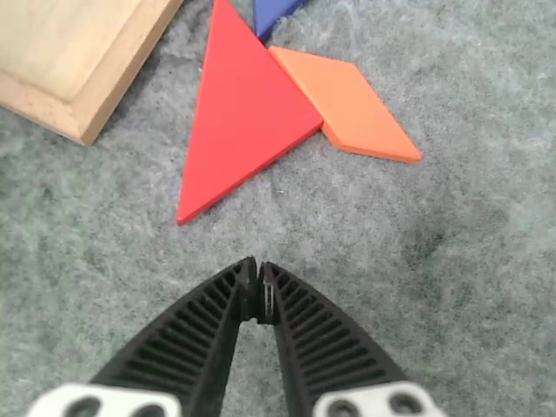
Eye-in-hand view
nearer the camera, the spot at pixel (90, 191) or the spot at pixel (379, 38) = The spot at pixel (90, 191).
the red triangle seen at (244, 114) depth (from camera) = 14.8 centimetres.
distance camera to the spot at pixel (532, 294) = 16.2 centimetres.
